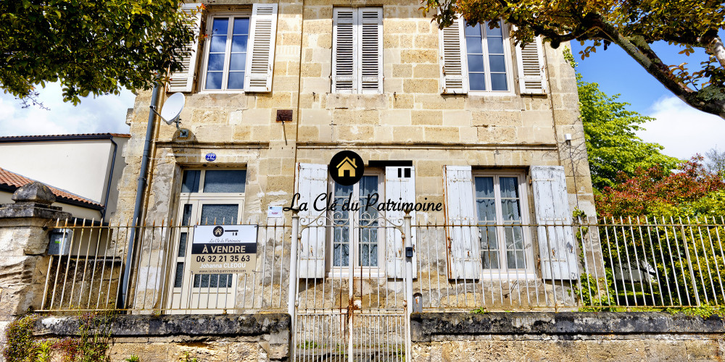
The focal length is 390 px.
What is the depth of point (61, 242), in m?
4.28
